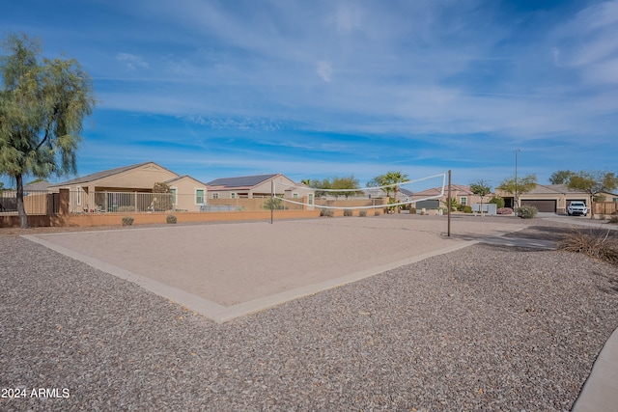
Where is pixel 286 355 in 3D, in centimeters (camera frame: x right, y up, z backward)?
(-21, -140, -316)

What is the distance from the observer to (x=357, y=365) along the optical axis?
2.98 metres

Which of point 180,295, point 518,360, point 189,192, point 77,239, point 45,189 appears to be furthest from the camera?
point 45,189

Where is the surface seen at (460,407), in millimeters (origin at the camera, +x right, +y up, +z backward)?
(1078, -1439, -2404)

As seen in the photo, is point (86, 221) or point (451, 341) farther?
point (86, 221)

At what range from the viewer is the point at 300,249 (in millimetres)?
10211

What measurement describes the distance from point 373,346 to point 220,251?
714 cm

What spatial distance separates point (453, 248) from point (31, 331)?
9.66 m

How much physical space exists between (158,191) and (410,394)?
31.2m

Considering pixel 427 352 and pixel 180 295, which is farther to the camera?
pixel 180 295

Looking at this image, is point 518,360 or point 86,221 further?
point 86,221

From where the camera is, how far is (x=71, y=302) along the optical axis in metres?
4.65

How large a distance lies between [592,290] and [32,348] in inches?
292

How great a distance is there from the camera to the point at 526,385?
106 inches

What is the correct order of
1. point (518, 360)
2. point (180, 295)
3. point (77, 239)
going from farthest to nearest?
point (77, 239) → point (180, 295) → point (518, 360)

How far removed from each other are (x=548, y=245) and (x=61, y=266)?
525 inches

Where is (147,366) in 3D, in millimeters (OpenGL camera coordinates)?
(-1407, -1395, -2934)

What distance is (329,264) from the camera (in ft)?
25.3

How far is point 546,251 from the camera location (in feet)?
28.8

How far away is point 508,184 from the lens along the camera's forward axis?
1832 inches

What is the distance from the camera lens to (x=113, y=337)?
3.54m

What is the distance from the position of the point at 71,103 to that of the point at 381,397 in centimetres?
1849

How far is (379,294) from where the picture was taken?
5090 mm
